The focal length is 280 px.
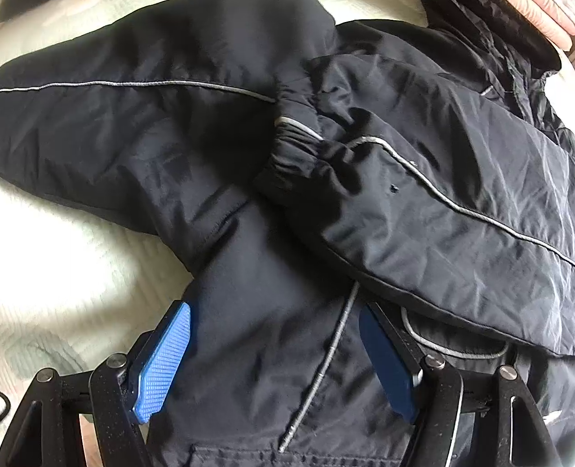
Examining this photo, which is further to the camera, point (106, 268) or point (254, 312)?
point (106, 268)

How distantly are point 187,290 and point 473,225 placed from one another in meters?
0.174

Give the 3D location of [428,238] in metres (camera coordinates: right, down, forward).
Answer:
(0.081, 0.003, 0.145)

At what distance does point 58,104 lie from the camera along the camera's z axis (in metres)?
0.155

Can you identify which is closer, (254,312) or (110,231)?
(254,312)

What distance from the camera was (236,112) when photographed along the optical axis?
0.508ft

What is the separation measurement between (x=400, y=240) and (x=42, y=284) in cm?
24.9

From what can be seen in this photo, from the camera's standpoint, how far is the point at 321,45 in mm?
177

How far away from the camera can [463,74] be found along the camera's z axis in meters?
0.201

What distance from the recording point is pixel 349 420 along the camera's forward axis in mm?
126

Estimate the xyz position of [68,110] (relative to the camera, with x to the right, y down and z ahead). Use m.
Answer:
(-0.171, -0.097, 0.152)

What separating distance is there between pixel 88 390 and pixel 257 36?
22.3 centimetres

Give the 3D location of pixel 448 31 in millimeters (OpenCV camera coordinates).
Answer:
(190, -235, 218)

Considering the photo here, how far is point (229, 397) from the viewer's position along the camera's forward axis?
0.114 metres

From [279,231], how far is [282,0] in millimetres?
190

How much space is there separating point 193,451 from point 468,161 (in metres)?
0.231

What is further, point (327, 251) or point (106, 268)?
point (106, 268)

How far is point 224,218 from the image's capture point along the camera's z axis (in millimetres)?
127

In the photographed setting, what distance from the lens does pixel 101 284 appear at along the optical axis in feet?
0.508

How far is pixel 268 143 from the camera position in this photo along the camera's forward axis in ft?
0.475

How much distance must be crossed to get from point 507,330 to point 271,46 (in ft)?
0.823
